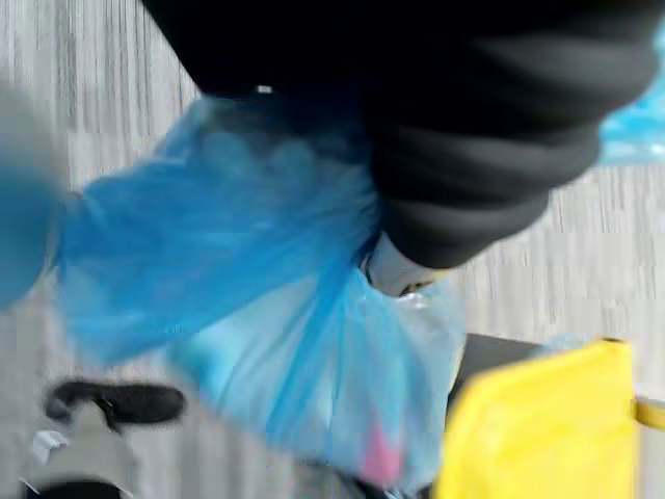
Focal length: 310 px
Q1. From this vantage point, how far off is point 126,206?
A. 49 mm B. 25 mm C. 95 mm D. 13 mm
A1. C

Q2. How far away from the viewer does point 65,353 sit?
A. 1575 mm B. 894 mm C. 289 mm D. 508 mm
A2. D

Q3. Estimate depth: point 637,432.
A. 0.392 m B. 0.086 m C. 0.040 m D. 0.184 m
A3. A

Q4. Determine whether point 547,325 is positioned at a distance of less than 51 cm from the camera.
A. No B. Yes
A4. A

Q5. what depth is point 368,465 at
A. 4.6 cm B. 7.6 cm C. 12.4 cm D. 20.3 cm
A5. C

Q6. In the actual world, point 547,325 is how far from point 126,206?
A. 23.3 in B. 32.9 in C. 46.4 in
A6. C

